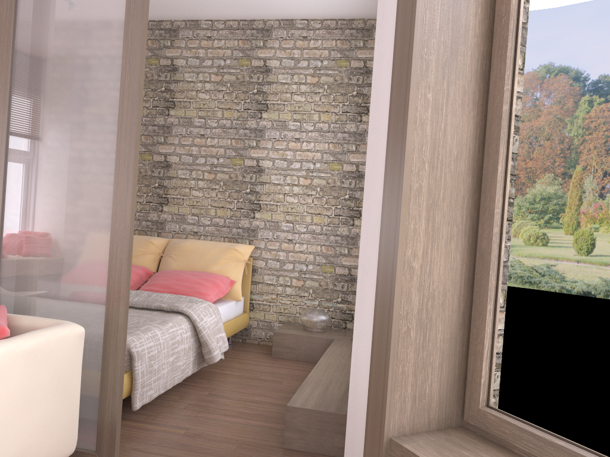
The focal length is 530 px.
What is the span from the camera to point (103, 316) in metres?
2.49

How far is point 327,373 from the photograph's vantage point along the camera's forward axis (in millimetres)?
3593

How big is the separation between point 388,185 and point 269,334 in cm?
352

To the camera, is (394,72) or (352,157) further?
(352,157)

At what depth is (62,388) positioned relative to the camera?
2183 mm

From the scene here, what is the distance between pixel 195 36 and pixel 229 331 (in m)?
3.02

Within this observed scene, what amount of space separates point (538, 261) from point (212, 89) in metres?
4.21

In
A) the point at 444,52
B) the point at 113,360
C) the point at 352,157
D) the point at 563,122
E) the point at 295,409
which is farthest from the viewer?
the point at 352,157

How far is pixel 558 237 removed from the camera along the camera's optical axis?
1.81 m

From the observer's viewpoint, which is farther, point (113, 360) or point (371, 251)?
point (113, 360)

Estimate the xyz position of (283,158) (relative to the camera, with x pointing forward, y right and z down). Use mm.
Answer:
(5227, -209, -693)

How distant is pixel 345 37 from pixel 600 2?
3598 mm

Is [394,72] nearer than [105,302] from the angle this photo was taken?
Yes

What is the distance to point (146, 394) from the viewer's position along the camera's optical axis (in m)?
3.18

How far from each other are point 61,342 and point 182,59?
156 inches

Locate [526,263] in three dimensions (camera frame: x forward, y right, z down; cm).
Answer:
(192, 81, 13)

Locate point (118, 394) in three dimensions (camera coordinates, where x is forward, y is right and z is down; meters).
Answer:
(2.46, -0.87, 0.78)

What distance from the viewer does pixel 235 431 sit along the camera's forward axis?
10.2 feet

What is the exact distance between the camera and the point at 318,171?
5156 mm

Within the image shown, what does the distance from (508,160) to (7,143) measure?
232 cm

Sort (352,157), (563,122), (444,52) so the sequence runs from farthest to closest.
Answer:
(352,157) → (444,52) → (563,122)

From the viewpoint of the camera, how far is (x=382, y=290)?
6.63 ft

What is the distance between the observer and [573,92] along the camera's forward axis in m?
1.79
